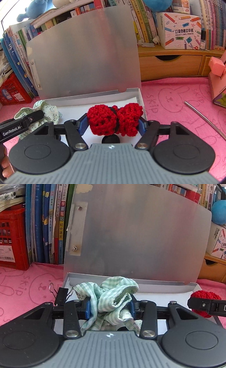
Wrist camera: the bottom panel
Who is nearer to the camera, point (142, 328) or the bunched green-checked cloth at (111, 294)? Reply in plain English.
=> Point (142, 328) is the nearer one.
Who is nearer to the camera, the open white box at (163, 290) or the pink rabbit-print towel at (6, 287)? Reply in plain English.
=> The pink rabbit-print towel is the nearer one.
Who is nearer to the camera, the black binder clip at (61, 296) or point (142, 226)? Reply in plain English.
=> The black binder clip at (61, 296) is the nearer one.
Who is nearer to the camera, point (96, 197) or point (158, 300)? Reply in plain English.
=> Point (96, 197) is the nearer one.
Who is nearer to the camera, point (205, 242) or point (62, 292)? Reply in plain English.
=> Point (62, 292) is the nearer one.
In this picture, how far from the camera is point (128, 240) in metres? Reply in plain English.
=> Maybe 0.240 m.
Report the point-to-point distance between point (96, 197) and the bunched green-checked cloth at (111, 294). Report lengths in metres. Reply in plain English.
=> Approximately 0.178 m.
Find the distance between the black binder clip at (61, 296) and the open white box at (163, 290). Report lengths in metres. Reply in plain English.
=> Just about 0.202 m.
